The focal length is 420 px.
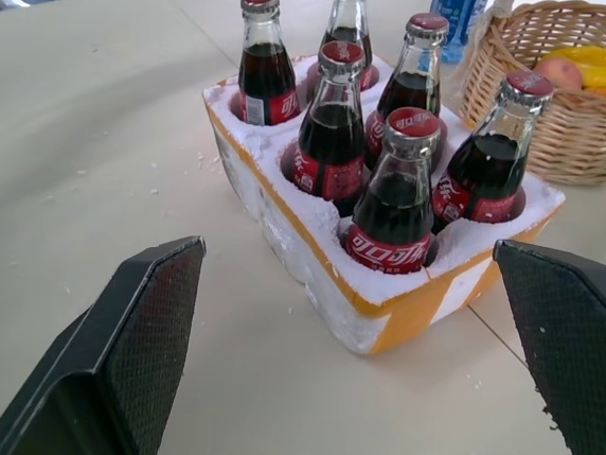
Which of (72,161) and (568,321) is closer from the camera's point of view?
(568,321)

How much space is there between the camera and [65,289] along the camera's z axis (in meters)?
0.346

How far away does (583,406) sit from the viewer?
7.2cm

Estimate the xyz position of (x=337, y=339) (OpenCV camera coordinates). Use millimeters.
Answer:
(26, 85, 316)

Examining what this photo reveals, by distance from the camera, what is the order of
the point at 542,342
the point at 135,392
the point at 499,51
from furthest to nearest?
the point at 499,51 → the point at 542,342 → the point at 135,392

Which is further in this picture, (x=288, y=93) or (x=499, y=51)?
(x=499, y=51)

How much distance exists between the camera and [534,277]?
0.288 ft

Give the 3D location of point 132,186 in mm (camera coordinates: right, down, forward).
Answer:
(-177, -43, 428)

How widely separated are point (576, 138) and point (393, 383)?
0.290 metres

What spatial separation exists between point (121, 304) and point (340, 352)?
0.271 metres

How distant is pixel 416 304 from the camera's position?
10.09 inches

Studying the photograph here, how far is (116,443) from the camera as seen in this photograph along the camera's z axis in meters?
0.062

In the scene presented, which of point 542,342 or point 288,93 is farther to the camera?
point 288,93

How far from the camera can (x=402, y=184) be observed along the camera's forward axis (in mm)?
216

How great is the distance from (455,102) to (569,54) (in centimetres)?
13.0

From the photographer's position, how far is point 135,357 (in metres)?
0.063

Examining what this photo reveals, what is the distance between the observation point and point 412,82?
0.291 m

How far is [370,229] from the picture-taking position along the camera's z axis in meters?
0.238

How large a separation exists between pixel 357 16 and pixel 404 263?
0.210 meters

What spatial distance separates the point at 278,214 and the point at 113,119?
0.314m

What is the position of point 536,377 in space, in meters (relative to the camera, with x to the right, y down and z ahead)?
(0.048, 0.031, 0.086)

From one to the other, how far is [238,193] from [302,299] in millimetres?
120

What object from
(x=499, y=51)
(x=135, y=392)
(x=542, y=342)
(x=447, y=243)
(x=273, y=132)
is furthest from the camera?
(x=499, y=51)
